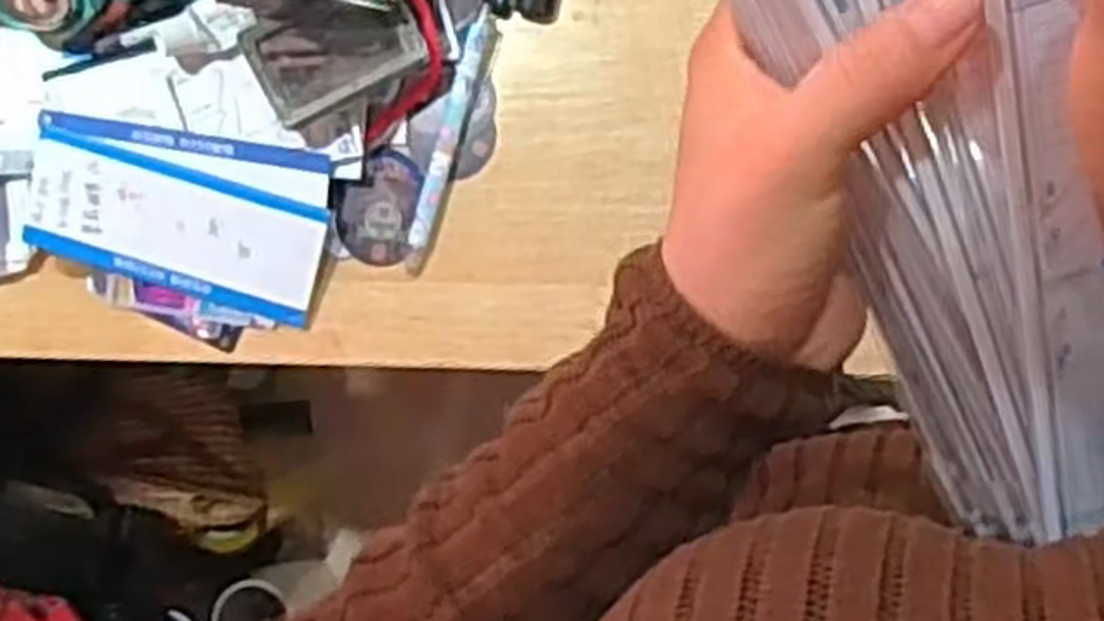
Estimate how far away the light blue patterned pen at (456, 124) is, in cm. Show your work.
Opposite edges: (489, 13), (409, 272)
Physical size across the line of sight ≈ 13.3 cm
Size in pixels = √((489 - 409)² + (272 - 13)²) = 271 px
Focal length ≈ 1220 px
Distance = focal length · physical size / size in pixels = 1220 · 13.3 / 271 = 59.9 cm
